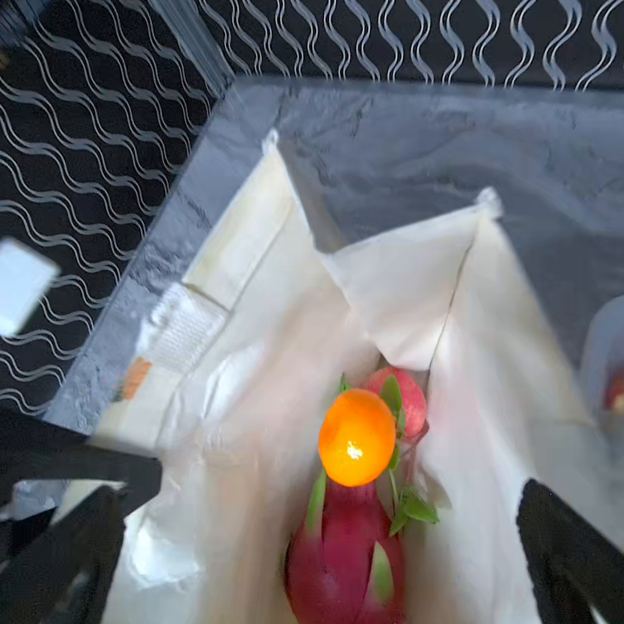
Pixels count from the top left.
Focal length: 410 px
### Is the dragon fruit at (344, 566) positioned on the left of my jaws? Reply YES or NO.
NO

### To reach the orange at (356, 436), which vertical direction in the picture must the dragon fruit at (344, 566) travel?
Up

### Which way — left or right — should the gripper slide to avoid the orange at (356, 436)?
Left

